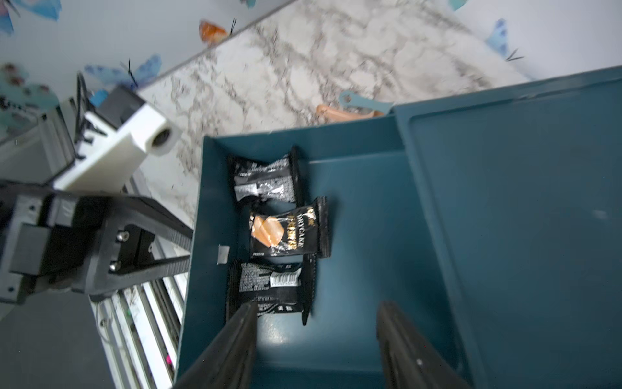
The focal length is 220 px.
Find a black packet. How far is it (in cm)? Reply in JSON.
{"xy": [294, 232], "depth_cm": 19.6}
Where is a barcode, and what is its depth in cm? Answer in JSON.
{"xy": [279, 278], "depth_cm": 18.7}
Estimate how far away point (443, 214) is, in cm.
13.6
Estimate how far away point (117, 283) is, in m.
0.155
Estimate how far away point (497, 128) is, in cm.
14.9
